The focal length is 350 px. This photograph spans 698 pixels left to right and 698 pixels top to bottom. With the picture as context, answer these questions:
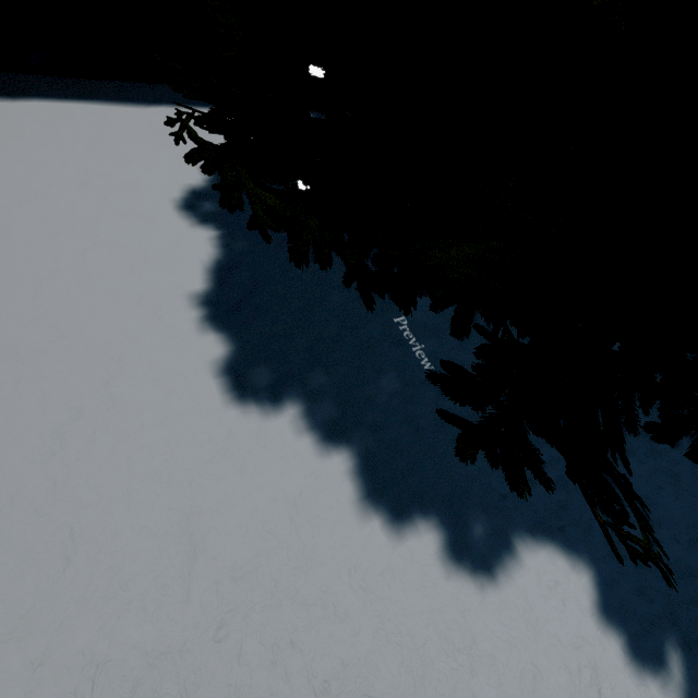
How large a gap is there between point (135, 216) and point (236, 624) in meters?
3.42

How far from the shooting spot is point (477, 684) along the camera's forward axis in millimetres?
2109

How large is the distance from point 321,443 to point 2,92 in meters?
5.04

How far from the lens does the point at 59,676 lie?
5.57 ft

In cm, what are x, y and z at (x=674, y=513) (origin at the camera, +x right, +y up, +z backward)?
(295, -149, -317)

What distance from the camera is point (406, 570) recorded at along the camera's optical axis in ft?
7.67

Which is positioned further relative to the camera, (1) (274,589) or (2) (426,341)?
(2) (426,341)

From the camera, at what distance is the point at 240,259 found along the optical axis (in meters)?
3.38

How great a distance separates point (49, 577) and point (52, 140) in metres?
4.00

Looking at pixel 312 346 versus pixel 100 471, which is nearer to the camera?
pixel 100 471

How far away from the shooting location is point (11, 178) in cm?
317

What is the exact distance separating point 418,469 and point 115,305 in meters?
2.72

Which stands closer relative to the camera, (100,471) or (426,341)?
(100,471)

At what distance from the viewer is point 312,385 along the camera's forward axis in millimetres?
2869

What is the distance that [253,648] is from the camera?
6.32ft

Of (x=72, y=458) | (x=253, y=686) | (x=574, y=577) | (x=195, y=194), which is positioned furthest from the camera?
(x=195, y=194)

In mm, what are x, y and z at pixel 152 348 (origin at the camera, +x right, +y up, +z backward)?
(-1508, 4, -2674)

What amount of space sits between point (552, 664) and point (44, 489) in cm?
336

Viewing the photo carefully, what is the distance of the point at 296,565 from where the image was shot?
85.9 inches

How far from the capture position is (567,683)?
2.25 metres

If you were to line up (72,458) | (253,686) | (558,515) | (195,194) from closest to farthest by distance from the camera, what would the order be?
(253,686) < (72,458) < (558,515) < (195,194)

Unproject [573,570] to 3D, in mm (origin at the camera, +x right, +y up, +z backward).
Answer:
(1692, -1676, -2635)

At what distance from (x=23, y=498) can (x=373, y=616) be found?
85.8 inches
